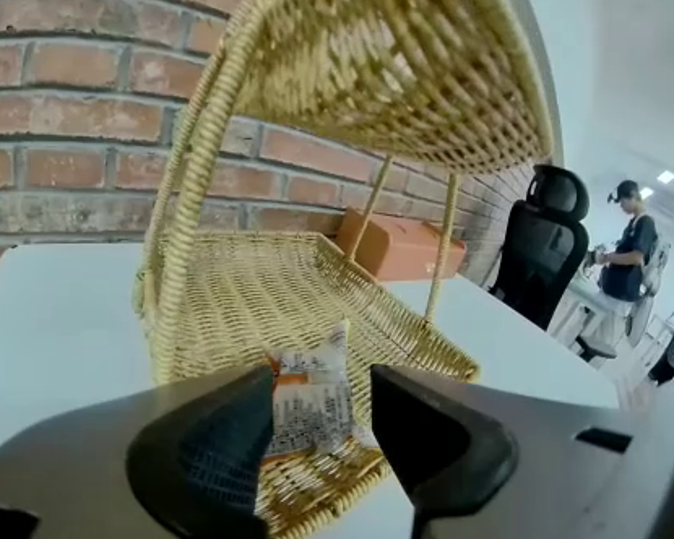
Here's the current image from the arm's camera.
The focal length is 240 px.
How much farther off is point column 371, row 289 than point column 356, row 122 in centimetres? A rough figure will do.
=> by 20 cm
Depth check: is point column 354, row 112 in front of point column 190, row 348 from the camera's point of view? Answer yes or no.
=> yes
Estimate the distance between the camera and point column 185, row 440. Answer in centimetres. A rough figure will do.
=> The depth is 5 cm.
Is point column 112, row 107 further away from the camera than point column 95, row 216? Answer yes or no.
=> no
